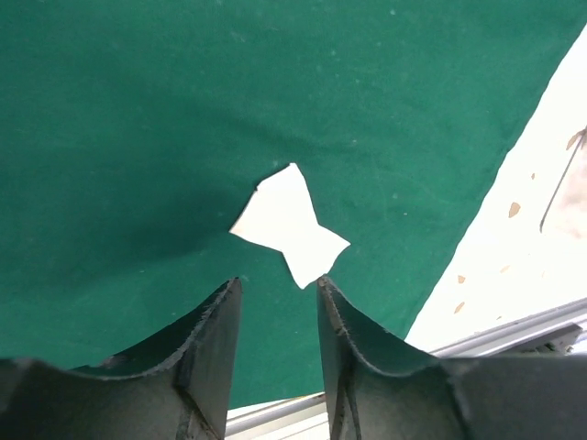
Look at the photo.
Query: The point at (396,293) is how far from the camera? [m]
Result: About 0.259 m from the camera.
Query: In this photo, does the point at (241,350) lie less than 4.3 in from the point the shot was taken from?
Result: No.
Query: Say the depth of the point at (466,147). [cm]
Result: I'd say 21.8 cm.
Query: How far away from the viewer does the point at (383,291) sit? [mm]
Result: I'd say 250 mm.
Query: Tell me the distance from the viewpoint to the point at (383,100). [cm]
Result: About 17.5 cm.
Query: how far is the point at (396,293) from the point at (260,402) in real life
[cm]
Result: Looks like 12.2 cm.
